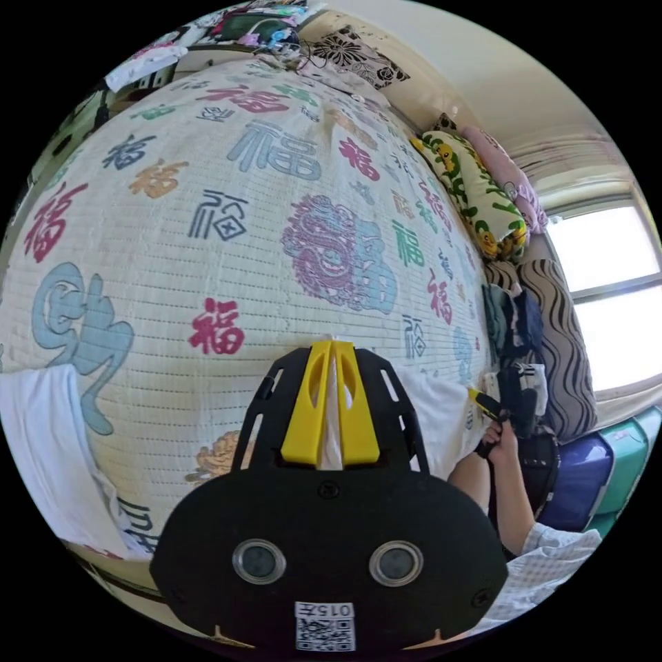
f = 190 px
How far is the point at (253, 186) from me, looking through this camera?
1: 0.158m
2: 0.093m
Answer:
1
The point at (209, 275) vs the point at (362, 487): how much deeper into the scene is the first?
1: 0.183m
2: 0.086m
Answer:
2
Estimate depth: the point at (434, 315).
1: 0.147m
2: 0.317m
3: 0.068m
Answer:
2
What is the distance between the camera and the point at (258, 296)?
1: 0.154m
2: 0.417m
3: 0.254m
Answer:
1
Verify: the point at (405, 195) has smaller depth from the camera than the point at (312, 358).
1: Yes
2: No
Answer:
2
What is the distance between the point at (258, 296) and the point at (253, 186), measured point to point?
1: 0.127m
2: 0.084m
3: 0.055m
Answer:
1
Report the point-to-point distance between the point at (434, 315) and the point at (209, 275).
1: 0.165m
2: 0.334m
Answer:
2
